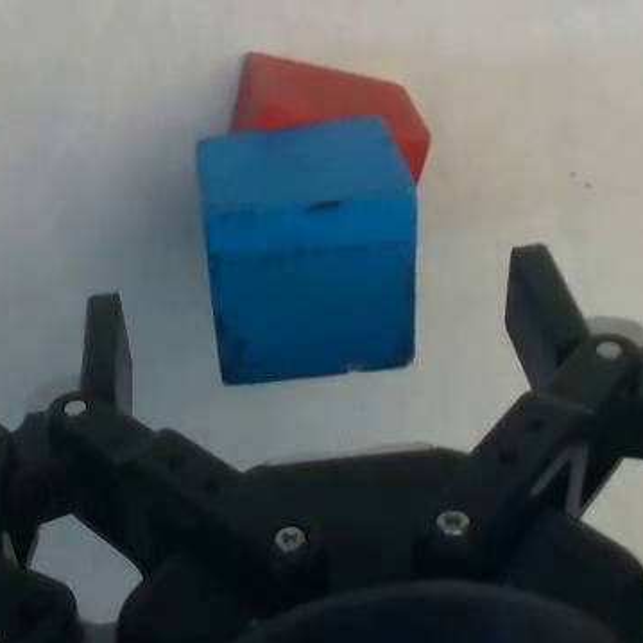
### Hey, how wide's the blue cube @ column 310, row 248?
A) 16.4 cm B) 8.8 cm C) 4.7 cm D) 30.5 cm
C

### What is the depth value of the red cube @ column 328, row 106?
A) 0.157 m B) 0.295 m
B

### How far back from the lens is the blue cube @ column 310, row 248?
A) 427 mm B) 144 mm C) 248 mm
C

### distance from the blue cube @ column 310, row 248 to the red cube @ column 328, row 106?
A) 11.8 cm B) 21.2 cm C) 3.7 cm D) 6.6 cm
D

